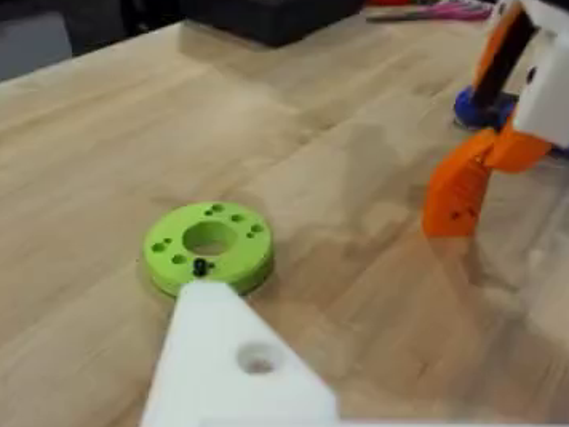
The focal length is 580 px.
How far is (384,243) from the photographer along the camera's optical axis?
17.41 inches

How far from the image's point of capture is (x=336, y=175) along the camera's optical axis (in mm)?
515

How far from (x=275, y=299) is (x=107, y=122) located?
28.6cm

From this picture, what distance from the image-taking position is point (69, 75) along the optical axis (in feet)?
2.150

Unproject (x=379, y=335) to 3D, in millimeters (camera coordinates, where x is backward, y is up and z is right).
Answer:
(-370, -78, 62)

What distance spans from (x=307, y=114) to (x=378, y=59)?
0.175 meters

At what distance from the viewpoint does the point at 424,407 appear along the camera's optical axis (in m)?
0.328

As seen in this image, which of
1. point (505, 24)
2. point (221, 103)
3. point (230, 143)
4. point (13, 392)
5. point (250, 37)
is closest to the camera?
point (13, 392)

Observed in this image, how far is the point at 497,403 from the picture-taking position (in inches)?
13.01

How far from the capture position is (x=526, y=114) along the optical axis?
13.07 inches

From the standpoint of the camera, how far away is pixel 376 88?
655mm

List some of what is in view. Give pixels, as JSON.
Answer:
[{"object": "bare white holder", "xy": [237, 391]}, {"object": "lime-green disc", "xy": [210, 247]}]

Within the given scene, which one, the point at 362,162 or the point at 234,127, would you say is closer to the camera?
the point at 362,162

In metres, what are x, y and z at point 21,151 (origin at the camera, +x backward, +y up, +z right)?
(-0.533, 0.054, -0.229)

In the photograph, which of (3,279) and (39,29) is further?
(39,29)

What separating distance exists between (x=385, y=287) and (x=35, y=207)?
0.910ft

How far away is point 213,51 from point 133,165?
25.7cm

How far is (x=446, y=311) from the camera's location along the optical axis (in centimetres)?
38.7
